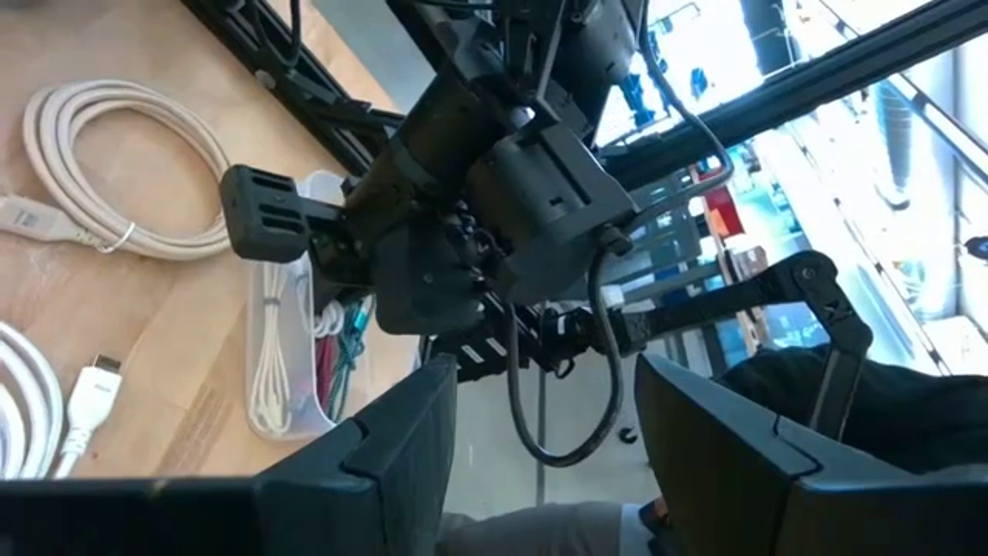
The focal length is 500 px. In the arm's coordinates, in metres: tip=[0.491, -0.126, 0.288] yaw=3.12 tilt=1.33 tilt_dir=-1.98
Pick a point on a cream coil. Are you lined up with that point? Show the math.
Cream coil: pixel (116, 172)
Where the gripper would land, going straight down: left of the image
Error right in the image ~ -0.066 m, after correcting for the viewing angle (in raw pixels, the point is right of the landing spot)
Error up in the image ~ 0.213 m
Image right, in the arm's axes = (cos(yaw), sin(yaw)) = (cos(3.12), sin(3.12)) = (-1.000, 0.022)
Image up, in the arm's axes = (-sin(yaw), cos(yaw)) = (-0.022, -1.000)
Move = error right * image right + error up * image up = -0.066 * (-1.000, 0.022) + 0.213 * (-0.022, -1.000) = (0.061, -0.214) m
Goal = tip + move = (0.491, -0.126) + (0.061, -0.214) = (0.552, -0.340) m
Distance to move = sqrt(0.061**2 + (-0.214)**2) = 0.223 m
Lined up (within 0.02 m)? 0.223 >= 0.02, so no
